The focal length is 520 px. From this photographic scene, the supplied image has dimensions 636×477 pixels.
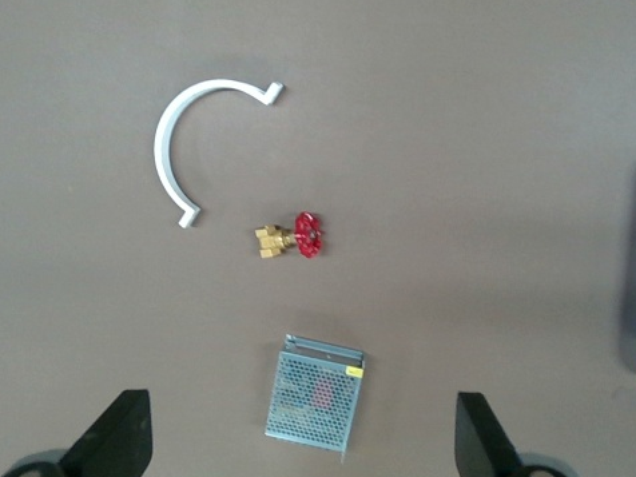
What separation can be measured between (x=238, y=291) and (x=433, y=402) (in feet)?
0.906

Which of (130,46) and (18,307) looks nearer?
(130,46)

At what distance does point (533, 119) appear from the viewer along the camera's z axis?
0.566 m

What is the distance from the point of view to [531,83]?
559 mm

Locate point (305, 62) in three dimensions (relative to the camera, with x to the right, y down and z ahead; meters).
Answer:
(-0.014, -0.200, 0.583)

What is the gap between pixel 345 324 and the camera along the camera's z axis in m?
0.632

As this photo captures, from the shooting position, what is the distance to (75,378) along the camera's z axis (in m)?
0.685

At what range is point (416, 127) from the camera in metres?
0.582

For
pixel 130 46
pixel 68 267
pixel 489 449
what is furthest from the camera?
pixel 68 267

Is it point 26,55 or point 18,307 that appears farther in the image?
point 18,307

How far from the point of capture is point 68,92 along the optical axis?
2.032 feet

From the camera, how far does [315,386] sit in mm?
616

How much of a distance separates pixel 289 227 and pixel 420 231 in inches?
6.08

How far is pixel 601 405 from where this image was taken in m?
0.615

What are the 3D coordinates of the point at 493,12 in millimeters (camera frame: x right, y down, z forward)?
(192, -247, 551)

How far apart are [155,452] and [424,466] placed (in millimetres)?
349

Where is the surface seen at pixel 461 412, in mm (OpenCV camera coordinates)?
(40, 48, 144)

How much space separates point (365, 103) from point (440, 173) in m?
0.117

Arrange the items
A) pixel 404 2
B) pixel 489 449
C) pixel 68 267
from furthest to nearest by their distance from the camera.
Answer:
pixel 68 267, pixel 404 2, pixel 489 449

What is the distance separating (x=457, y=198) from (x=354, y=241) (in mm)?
129

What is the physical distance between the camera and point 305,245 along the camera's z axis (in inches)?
22.71

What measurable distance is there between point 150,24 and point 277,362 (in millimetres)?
430

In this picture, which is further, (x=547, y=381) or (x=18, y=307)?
(x=18, y=307)
